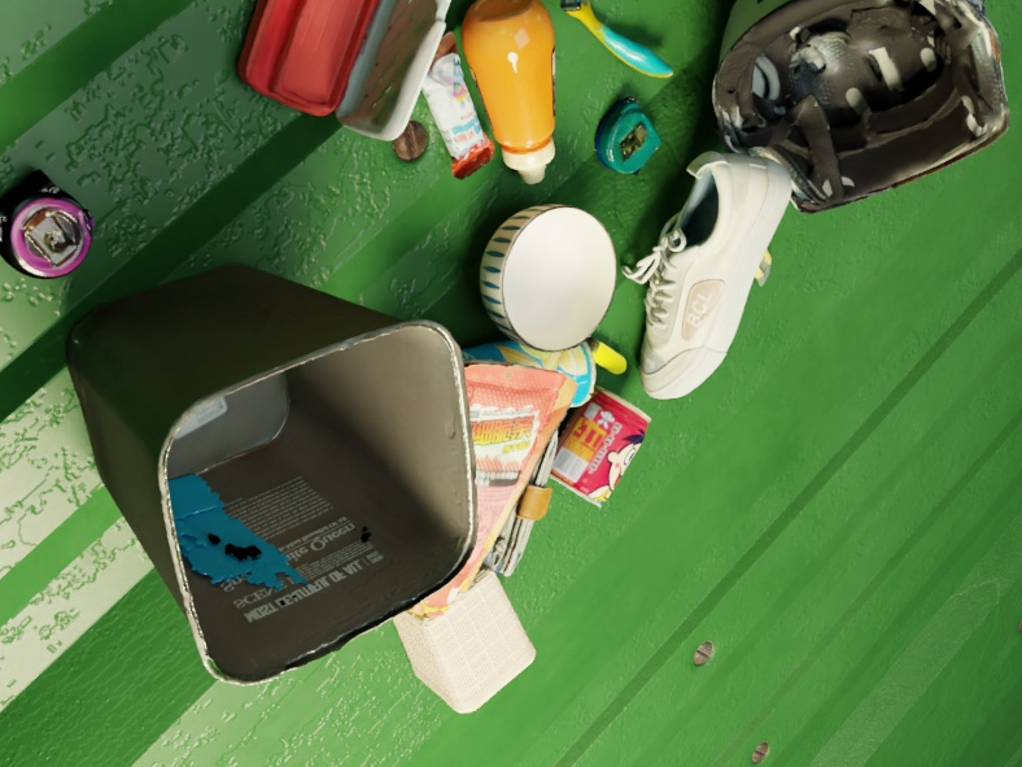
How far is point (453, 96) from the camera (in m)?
0.87
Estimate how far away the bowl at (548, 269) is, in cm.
95.5
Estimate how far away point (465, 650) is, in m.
0.99
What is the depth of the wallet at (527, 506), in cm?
101.6
